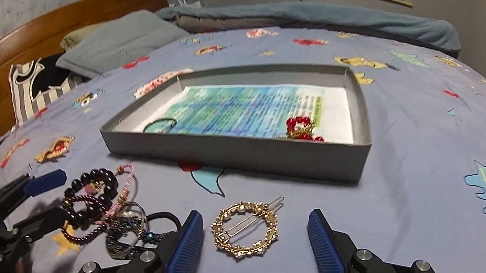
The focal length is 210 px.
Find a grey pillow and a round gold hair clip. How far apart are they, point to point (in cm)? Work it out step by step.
Grey pillow: at (119, 42), depth ≈ 72.7 cm
Round gold hair clip: at (260, 211), depth ≈ 13.5 cm
Gap across the image ≈ 87.6 cm
Depth gap = 72.7 - 13.5 = 59.2 cm
Straight-line distance = sqrt(gap across the image^2 + depth gap^2) = sqrt(87.6^2 + 59.2^2) = 105.7 cm
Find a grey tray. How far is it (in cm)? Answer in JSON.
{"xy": [283, 156], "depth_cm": 14.8}
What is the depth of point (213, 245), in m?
0.12
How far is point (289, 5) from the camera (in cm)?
87.1
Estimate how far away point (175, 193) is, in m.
0.16
